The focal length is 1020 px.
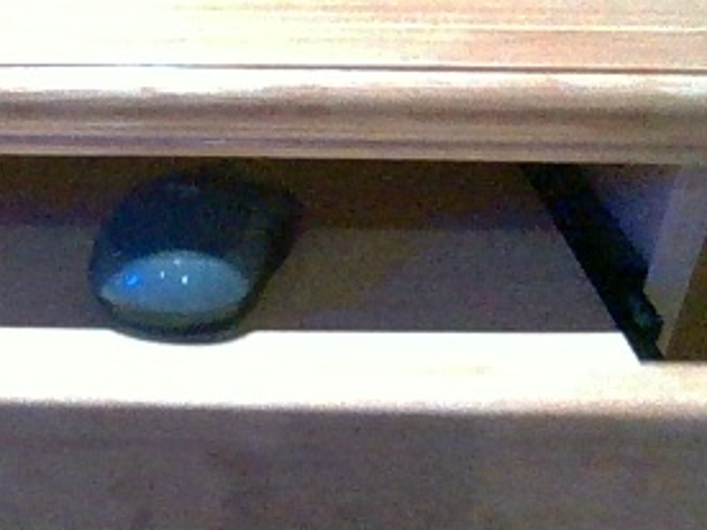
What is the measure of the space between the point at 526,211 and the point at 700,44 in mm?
79

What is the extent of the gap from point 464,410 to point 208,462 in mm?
69

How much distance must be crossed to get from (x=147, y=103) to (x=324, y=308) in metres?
0.080

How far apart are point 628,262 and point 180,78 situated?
166 millimetres

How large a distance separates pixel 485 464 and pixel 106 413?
0.101 m

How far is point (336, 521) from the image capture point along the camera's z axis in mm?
278

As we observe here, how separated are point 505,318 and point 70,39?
0.525 feet

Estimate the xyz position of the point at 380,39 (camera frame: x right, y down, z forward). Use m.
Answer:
(0.007, -0.070, 0.330)

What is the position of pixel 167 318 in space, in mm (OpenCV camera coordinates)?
(-53, 15, 288)

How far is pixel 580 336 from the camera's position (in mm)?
306

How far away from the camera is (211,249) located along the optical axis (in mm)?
301

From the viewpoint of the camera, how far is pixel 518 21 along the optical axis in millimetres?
354

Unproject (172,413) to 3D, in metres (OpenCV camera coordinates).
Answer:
(-0.047, 0.039, 0.263)

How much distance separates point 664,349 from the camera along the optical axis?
14.12 inches

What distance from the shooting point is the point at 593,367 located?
0.948 feet

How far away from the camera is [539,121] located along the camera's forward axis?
303 millimetres

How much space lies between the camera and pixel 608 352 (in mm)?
298

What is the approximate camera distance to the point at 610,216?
1.249 ft
